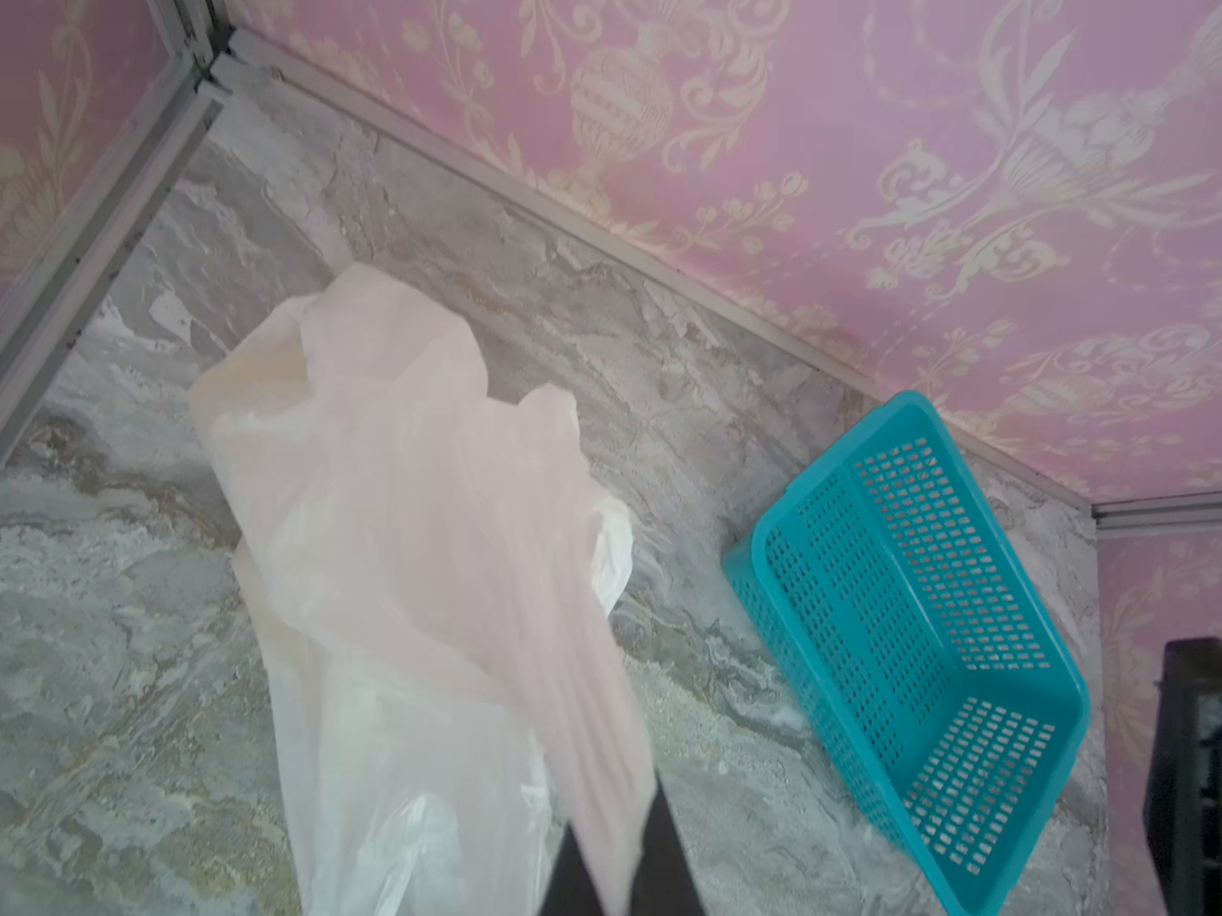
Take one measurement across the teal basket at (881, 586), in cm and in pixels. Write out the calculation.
Physical size ~ 35.6 cm
Edge pixels: (814, 464), (1033, 845)
Size in the image = sqrt((1033 - 814)**2 + (845 - 464)**2) = 439 px
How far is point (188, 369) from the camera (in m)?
0.362
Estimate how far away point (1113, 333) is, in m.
0.489
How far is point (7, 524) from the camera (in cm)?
31.1
